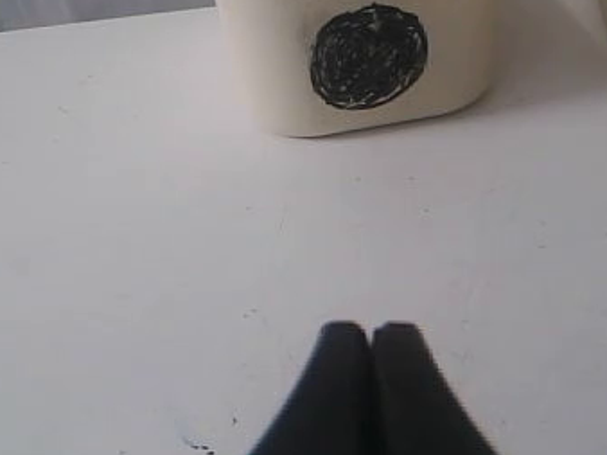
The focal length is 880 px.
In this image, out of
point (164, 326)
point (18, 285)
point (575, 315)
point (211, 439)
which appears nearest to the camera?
point (211, 439)

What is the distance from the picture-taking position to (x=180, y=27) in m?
0.685

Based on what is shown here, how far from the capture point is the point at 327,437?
0.289 ft

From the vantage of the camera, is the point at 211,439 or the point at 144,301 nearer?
the point at 211,439

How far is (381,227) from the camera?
17.60 inches

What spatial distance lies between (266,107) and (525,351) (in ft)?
0.734

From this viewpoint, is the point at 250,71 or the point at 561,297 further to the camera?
the point at 250,71

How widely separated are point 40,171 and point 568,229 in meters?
0.306

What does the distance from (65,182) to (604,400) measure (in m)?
0.324

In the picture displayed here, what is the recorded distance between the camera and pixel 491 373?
35.8 cm

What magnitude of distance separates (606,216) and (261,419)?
0.651 ft

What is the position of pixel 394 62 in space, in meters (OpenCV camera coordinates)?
(0.051, -0.093, 0.487)

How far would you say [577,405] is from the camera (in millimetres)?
339

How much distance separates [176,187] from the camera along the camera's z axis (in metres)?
0.501

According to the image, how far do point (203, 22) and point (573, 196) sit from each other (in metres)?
0.354

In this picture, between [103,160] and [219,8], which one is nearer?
[219,8]

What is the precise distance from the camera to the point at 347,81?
0.492 m

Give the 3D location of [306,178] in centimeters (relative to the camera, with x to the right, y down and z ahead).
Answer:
(0.1, -2.7, 49.3)

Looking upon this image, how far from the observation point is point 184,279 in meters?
0.433

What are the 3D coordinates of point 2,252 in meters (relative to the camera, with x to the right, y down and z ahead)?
(-0.155, 0.012, 0.473)

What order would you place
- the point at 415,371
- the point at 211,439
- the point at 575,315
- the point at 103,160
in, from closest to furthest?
1. the point at 415,371
2. the point at 211,439
3. the point at 575,315
4. the point at 103,160

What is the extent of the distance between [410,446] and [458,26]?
0.424 meters

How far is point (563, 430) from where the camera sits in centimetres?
33.0
